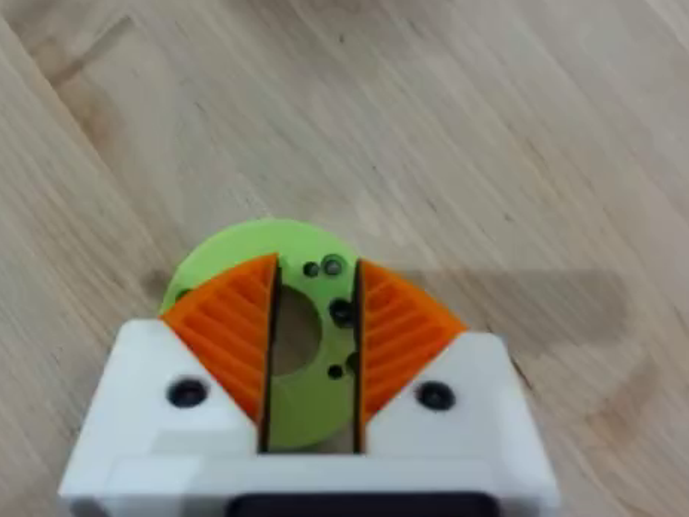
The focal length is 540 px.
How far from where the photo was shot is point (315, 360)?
0.690 feet

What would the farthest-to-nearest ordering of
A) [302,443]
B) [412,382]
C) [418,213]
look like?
[418,213], [302,443], [412,382]

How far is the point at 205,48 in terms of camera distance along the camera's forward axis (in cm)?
24.1

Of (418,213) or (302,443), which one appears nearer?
(302,443)

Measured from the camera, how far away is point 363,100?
242mm

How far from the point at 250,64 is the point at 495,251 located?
0.136 metres

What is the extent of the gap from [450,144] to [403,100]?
0.029 m

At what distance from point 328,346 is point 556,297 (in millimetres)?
99

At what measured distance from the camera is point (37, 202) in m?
0.228

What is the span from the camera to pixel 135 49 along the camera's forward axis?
0.784 feet

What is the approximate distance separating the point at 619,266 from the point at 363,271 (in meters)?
0.123

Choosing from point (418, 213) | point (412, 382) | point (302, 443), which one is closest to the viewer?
point (412, 382)

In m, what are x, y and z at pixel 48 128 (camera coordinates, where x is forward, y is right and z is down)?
(0.232, -0.132, -0.058)

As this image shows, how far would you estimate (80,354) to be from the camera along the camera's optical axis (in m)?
0.221

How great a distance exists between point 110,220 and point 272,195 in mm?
71

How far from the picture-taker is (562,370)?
231 millimetres

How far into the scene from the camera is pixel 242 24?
0.243 metres

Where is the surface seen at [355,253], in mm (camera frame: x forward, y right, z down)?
(232, 4, -2)

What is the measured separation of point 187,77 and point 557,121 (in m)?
0.165

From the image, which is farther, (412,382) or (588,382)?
(588,382)

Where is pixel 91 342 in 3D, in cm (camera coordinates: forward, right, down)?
(22.1, -10.7, 3.5)

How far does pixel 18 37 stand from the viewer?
0.777 ft
